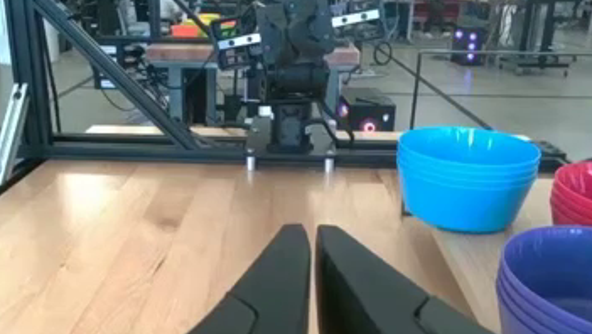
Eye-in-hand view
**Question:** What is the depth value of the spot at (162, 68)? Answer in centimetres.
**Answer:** About 203.5 cm

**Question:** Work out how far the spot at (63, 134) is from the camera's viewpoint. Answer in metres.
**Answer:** About 0.836 m

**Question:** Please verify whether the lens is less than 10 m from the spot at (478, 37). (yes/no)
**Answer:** Yes

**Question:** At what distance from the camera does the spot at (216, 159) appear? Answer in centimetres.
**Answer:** About 79.8 cm

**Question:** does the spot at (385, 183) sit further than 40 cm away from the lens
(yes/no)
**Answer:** Yes

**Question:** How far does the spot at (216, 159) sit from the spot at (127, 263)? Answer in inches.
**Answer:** About 12.2 in

